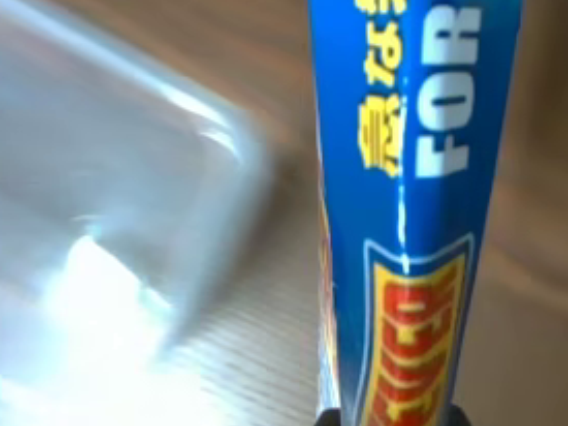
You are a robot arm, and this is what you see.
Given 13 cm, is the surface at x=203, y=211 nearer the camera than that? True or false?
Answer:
false
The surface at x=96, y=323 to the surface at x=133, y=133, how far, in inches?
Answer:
3
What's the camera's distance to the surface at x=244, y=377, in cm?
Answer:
31
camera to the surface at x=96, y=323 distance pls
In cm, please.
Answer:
32
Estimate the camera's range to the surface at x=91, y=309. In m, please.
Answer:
0.32
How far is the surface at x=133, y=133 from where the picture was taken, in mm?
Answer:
310
